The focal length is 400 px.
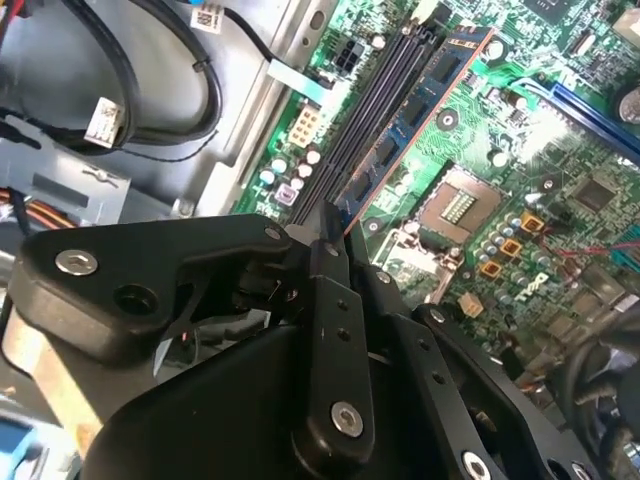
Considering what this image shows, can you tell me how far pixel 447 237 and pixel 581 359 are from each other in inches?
4.07

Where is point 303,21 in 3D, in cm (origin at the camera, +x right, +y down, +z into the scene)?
(-0.8, -11.2, 20.2)

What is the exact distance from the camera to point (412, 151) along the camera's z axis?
0.224 m

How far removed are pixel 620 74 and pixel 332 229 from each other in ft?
0.602

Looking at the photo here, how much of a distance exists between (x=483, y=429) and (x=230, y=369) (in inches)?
2.40

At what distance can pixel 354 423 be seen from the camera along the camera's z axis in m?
0.063

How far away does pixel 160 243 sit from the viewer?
84 millimetres

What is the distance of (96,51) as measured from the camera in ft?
0.703

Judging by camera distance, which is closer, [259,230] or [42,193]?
[259,230]

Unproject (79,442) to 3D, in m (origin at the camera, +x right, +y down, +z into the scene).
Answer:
(-0.037, 0.031, 0.060)

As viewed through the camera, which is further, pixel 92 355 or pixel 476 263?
pixel 476 263

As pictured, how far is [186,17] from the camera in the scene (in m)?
0.203

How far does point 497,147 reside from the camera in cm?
22.3

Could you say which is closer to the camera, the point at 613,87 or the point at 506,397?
the point at 506,397

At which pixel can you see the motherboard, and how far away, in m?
(540, 179), 0.232 m

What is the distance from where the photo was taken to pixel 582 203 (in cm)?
23.7

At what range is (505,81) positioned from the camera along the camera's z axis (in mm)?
206

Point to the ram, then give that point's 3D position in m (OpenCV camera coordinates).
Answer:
(416,111), at (0.034, -0.045, 0.139)

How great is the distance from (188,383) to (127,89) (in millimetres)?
180
